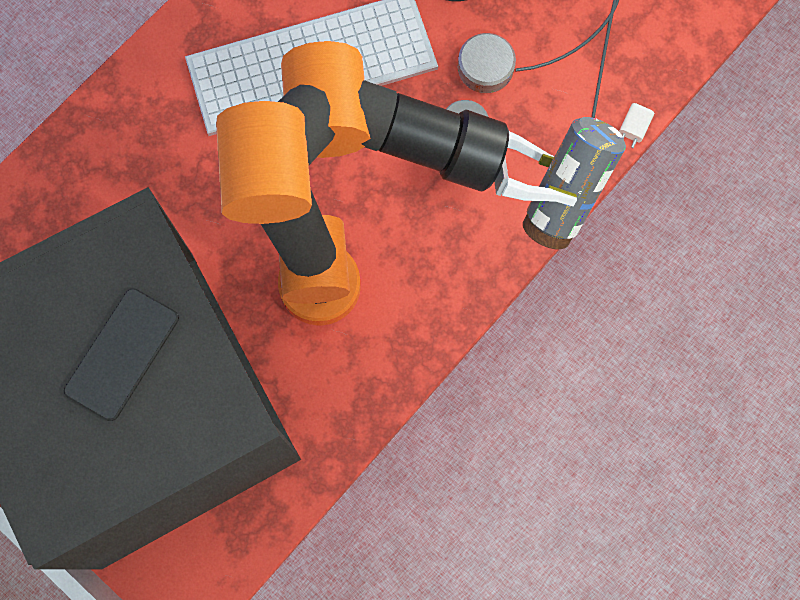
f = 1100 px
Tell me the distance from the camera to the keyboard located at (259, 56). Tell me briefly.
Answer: About 1.65 m.
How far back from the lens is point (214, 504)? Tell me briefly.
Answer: 1.48 m from the camera.
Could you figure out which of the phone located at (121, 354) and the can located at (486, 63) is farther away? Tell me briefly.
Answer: The can, I'd say.
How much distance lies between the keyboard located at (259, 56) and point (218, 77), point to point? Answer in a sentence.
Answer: They're about 0.07 m apart.
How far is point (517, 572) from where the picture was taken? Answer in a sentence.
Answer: The depth is 2.26 m.
